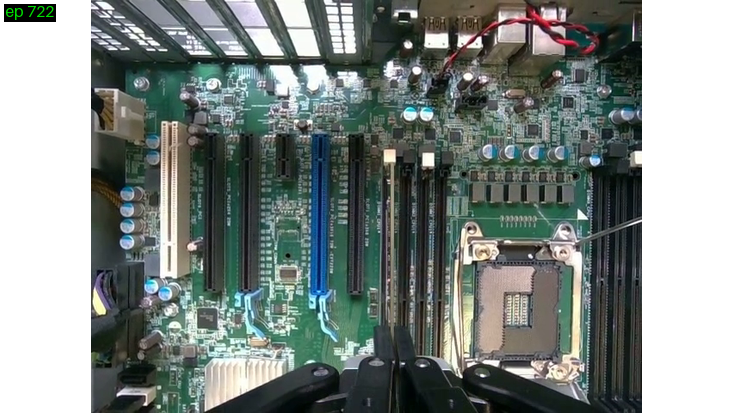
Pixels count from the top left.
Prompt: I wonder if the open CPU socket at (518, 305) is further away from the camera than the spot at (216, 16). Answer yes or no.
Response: yes

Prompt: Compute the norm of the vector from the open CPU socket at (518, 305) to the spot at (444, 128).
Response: 11.4 cm

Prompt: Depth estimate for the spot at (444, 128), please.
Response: 20.0 cm

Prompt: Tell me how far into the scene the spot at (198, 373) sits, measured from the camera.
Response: 20.1 cm

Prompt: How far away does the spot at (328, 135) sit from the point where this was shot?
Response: 19.4 cm

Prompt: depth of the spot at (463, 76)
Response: 18.9 cm

